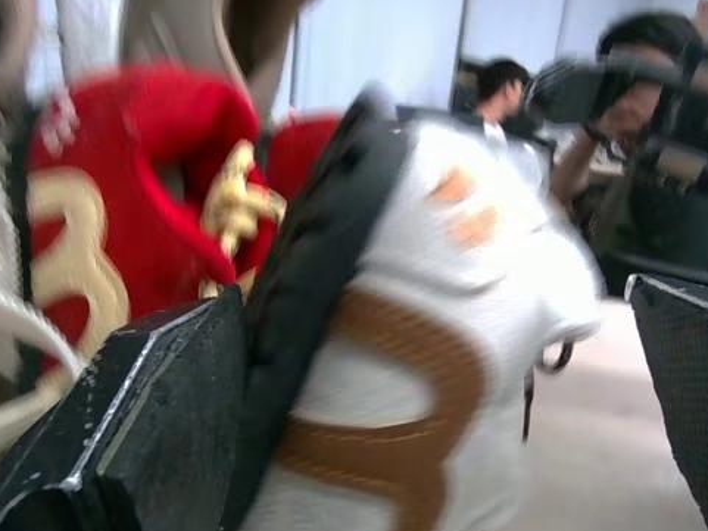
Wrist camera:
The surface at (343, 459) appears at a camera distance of 9.5 centimetres.
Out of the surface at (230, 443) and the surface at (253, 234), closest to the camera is the surface at (230, 443).
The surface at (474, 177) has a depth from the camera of 10.6 centimetres.
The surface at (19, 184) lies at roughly 17.1 centimetres from the camera.
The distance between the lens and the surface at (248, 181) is 19.1 centimetres.
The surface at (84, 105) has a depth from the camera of 17.3 centimetres.
